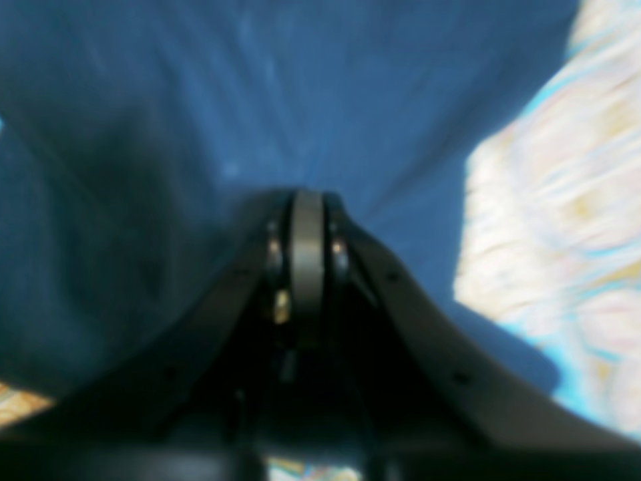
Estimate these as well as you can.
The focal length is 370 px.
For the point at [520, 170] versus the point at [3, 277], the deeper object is the point at [520, 170].
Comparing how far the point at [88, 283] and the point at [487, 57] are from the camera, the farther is the point at [487, 57].
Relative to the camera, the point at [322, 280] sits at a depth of 9.5 centimetres.
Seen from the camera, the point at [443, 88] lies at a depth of 17.8 centimetres.
